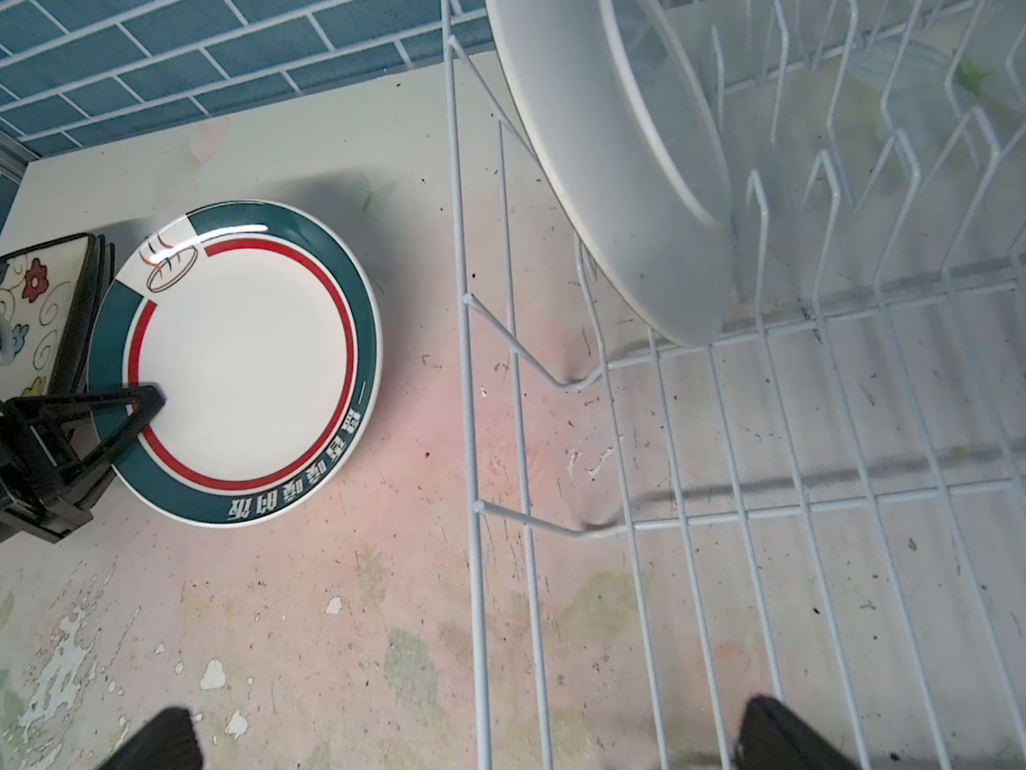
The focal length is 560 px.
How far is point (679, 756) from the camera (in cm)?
26.1
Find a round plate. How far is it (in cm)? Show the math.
Location: (240, 301)
Endpoints: (190, 212), (285, 510)
Apparent size = √((285 - 190)² + (510 - 212)²) = 313 px
True size ≈ 21.0 cm
Distance = focal length · true size / apparent size = 560 · 21.0 / 313 = 37.6 cm
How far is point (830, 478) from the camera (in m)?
0.269
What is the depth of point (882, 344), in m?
0.277
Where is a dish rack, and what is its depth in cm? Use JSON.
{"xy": [910, 525], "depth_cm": 25.1}
